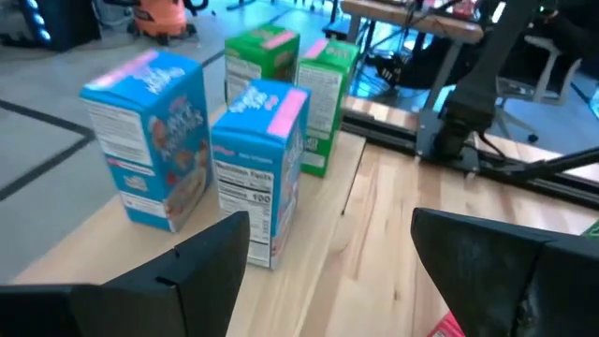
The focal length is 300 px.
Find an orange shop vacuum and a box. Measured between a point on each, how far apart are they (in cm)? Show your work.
Orange shop vacuum: pixel (159, 22), depth ~ 279.1 cm
Box: pixel (144, 99), depth ~ 17.7 cm
Gap across the image ~ 182.3 cm
Depth gap = 279.1 - 17.7 = 261.4 cm
Total distance = sqrt(gap across the image**2 + depth gap**2) = sqrt(182.3**2 + 261.4**2) = 318.7 cm
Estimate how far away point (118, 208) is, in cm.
25.9
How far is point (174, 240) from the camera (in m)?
0.25
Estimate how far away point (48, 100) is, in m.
2.04
